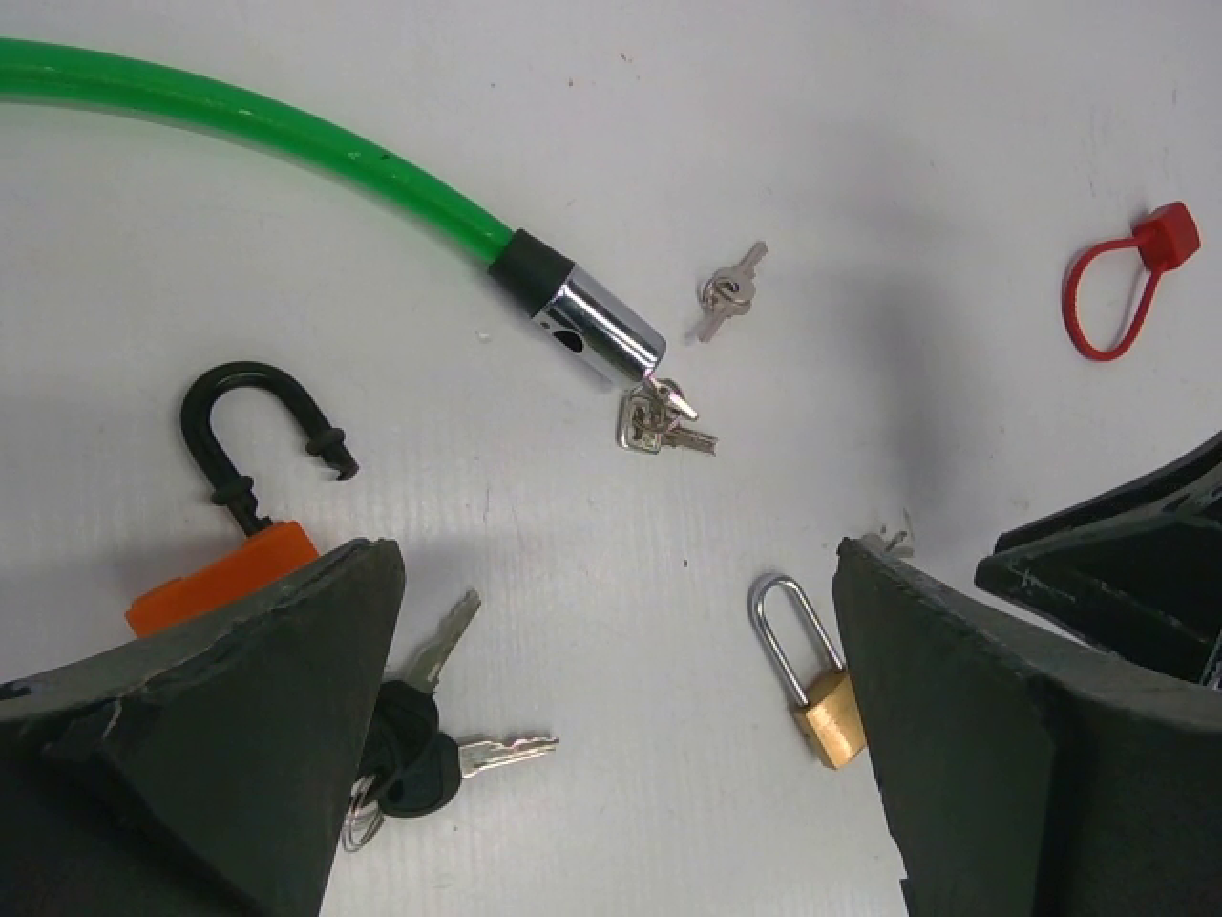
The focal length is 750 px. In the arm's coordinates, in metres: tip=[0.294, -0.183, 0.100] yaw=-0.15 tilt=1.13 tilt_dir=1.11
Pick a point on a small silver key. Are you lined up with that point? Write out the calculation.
Small silver key: pixel (482, 755)
Going straight down, the gripper lands at: (463, 566)
Gap right in the picture ≈ 0.007 m
Gap up in the picture ≈ -0.054 m
Picture right, in the arm's axes = (cos(yaw), sin(yaw)) = (cos(-0.15), sin(-0.15)) = (0.989, -0.149)
Picture up, in the arm's axes = (-sin(yaw), cos(yaw)) = (0.149, 0.989)
Move = gap right × picture right + gap up × picture up = 0.007 × (0.989, -0.149) + (-0.054) × (0.149, 0.989) = (-0.001, -0.054) m
New position = tip + move = (0.294, -0.183) + (-0.001, -0.054) = (0.293, -0.237) m
Length of the move = √((-0.001)² + (-0.054)²) = 0.054 m
Lined up (within 0.02 m)? 0.054 ≥ 0.02, so no
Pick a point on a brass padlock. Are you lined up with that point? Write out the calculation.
Brass padlock: pixel (829, 717)
Going straight down, the gripper lands at: (463, 566)
Gap right in the picture ≈ 0.137 m
Gap up in the picture ≈ -0.052 m
Picture right, in the arm's axes = (cos(yaw), sin(yaw)) = (cos(-0.15), sin(-0.15)) = (0.989, -0.149)
Picture up, in the arm's axes = (-sin(yaw), cos(yaw)) = (0.149, 0.989)
Move = gap right × picture right + gap up × picture up = 0.137 × (0.989, -0.149) + (-0.052) × (0.149, 0.989) = (0.128, -0.072) m
New position = tip + move = (0.294, -0.183) + (0.128, -0.072) = (0.422, -0.255) m
Length of the move = √(0.128² + (-0.072)²) = 0.147 m
Lined up (within 0.02 m)? 0.147 ≥ 0.02, so no
